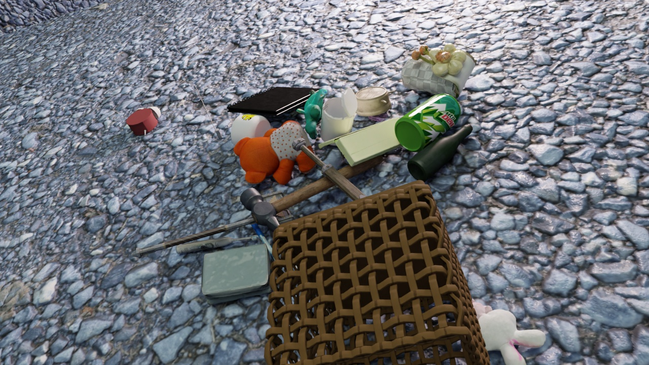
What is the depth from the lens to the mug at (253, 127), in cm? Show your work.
Opposite edges: (230, 136), (270, 123)
Actual size parallel to the image plane ≈ 10.6 cm
Apparent size = √((270 - 230)² + (136 - 123)²) = 42 px
Focal length ≈ 470 px
Depth = focal length · actual size / apparent size = 470 · 10.6 / 42 = 118.6 cm
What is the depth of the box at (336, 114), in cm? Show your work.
Opposite edges: (351, 88), (323, 141)
Actual size parallel to the image plane ≈ 13.9 cm
Apparent size = √((351 - 323)² + (141 - 88)²) = 60 px
Depth = focal length · actual size / apparent size = 470 · 13.9 / 60 = 108.9 cm
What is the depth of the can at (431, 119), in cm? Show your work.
Opposite edges: (398, 142), (458, 101)
Actual size parallel to the image plane ≈ 15.9 cm
Apparent size = √((458 - 398)² + (142 - 101)²) = 73 px
Depth = focal length · actual size / apparent size = 470 · 15.9 / 73 = 102.4 cm
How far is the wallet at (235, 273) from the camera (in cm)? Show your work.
Opposite edges: (202, 273), (269, 273)
Actual size parallel to the image plane ≈ 12.9 cm
Apparent size = 269 - 202 = 67 px
Depth = focal length · actual size / apparent size = 470 · 12.9 / 67 = 90.5 cm
